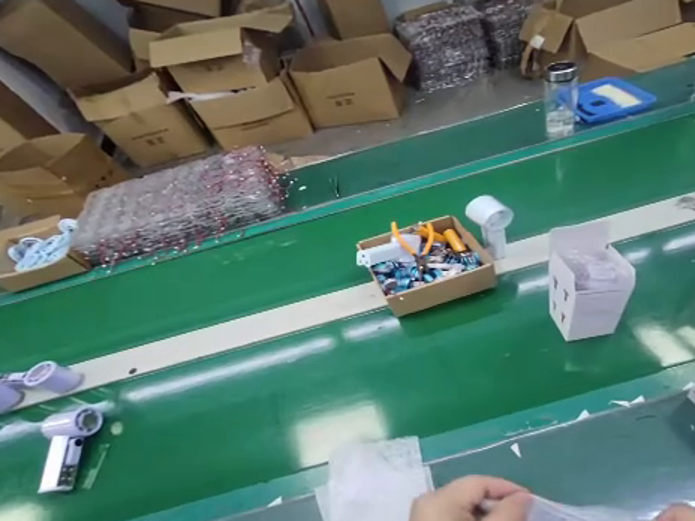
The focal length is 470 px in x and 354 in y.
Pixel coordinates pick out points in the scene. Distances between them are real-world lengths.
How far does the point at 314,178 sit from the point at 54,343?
0.814m

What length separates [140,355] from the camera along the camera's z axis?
2.955 ft

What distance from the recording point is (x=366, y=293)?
889 millimetres

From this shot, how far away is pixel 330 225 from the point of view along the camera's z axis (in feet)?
3.852

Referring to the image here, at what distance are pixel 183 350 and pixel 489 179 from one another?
90.1cm

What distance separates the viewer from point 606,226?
21.25 inches

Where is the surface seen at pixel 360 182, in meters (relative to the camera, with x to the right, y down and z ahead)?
(0.039, -0.248, 1.169)

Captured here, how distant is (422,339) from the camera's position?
795mm

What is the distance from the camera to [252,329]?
88.1 cm

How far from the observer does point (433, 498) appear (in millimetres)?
297

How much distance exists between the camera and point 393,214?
46.49 inches

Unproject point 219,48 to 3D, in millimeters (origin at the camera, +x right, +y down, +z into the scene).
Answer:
(-619, -1402, 2620)

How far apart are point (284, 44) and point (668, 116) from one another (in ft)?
8.427

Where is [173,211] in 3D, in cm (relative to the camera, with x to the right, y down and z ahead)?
(-38.0, -13.9, 113.5)

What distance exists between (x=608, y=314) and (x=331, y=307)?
18.59 inches

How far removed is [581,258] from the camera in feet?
1.841

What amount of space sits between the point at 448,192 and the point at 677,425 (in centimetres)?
84.7

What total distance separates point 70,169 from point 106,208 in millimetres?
1464
